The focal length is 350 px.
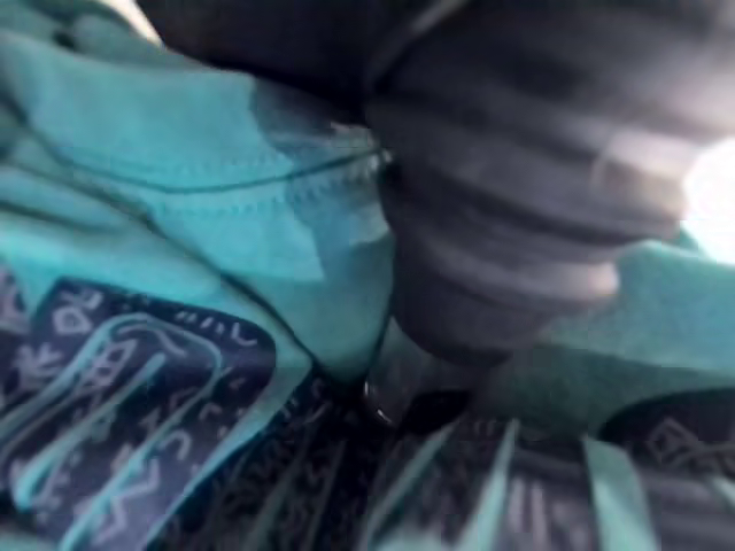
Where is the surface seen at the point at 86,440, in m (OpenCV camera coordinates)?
(-0.054, 0.029, 0.065)

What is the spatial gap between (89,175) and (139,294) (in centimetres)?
3.1

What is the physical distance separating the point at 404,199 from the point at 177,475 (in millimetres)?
65

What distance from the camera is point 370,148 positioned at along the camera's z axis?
88mm

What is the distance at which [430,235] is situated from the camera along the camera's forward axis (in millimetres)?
67

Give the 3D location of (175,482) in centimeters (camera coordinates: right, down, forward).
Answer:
(-3.5, 3.4, 6.1)

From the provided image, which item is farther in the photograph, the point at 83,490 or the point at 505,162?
the point at 505,162

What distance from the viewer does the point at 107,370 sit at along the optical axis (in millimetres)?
74

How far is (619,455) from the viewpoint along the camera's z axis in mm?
74

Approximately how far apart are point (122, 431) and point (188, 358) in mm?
17

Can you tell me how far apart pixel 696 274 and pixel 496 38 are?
0.075 meters

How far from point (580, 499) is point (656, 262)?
0.063 metres

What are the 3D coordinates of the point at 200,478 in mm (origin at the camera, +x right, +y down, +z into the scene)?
(-31, 34, 62)

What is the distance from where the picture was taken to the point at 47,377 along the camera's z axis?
7.4cm

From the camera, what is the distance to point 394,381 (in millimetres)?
86

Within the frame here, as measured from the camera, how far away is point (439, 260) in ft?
0.217

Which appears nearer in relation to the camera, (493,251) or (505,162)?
(493,251)

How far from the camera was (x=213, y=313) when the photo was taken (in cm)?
7.9

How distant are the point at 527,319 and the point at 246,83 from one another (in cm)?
7.7

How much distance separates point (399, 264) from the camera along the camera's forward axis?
73mm
